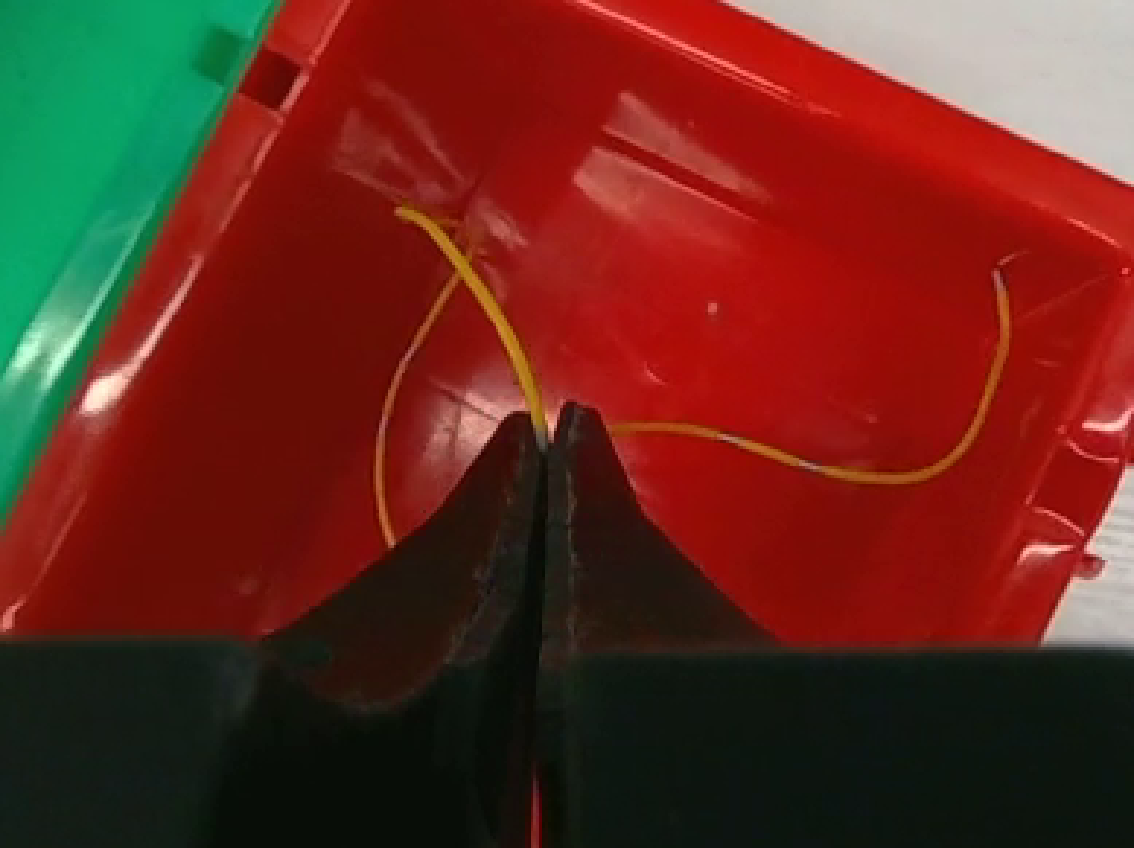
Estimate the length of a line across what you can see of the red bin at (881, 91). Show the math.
Physical span: about 12.2 cm
Opposite edges: (161, 239), (1042, 633)
Span in pixels = sqrt((1042 - 161)^2 + (633 - 239)^2) = 965 px
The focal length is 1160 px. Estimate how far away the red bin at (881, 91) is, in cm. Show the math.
Depth = focal length * physical span / span in pixels = 1160 * 12.2 / 965 = 14.7 cm
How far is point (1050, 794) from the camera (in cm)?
3.1
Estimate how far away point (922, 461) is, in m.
0.20
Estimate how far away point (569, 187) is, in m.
0.22
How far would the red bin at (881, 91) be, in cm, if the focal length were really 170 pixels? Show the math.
Depth = focal length * physical span / span in pixels = 170 * 12.2 / 965 = 2.1 cm
